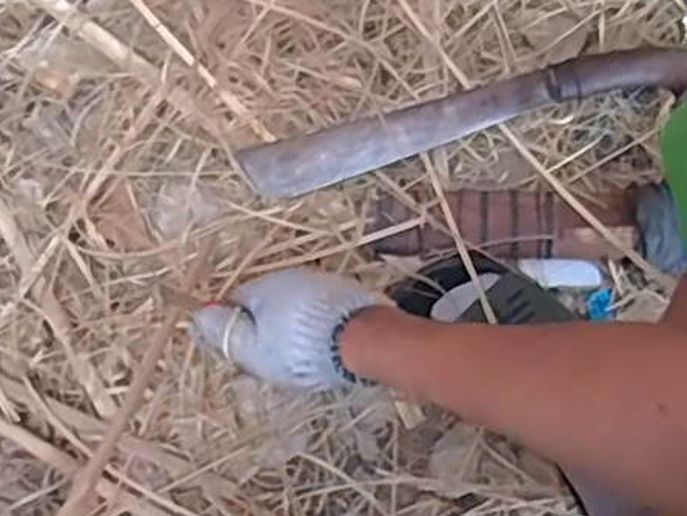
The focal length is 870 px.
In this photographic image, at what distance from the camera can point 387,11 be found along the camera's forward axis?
2.401 feet

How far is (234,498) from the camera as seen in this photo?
0.728 metres

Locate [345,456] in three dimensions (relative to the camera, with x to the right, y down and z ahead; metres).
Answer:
(0.004, 0.168, 0.745)

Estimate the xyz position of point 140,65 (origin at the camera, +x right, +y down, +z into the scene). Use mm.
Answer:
(-171, -165, 751)

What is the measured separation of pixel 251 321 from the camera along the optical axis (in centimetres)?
59.8

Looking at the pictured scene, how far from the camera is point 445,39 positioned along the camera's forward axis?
2.440ft

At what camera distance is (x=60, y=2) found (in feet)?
2.495

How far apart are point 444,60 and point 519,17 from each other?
95mm

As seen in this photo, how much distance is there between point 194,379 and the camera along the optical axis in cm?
72.0

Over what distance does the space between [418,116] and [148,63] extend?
23.5cm

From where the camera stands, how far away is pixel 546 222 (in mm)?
714

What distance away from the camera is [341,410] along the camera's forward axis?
0.736 meters

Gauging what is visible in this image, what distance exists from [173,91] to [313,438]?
0.313m

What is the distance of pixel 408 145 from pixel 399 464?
26.6 centimetres

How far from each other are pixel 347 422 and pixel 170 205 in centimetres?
23.6

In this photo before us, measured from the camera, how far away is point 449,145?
2.436 feet

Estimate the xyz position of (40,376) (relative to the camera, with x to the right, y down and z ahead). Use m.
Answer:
(-0.244, 0.096, 0.735)

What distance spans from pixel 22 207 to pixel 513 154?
1.372 ft
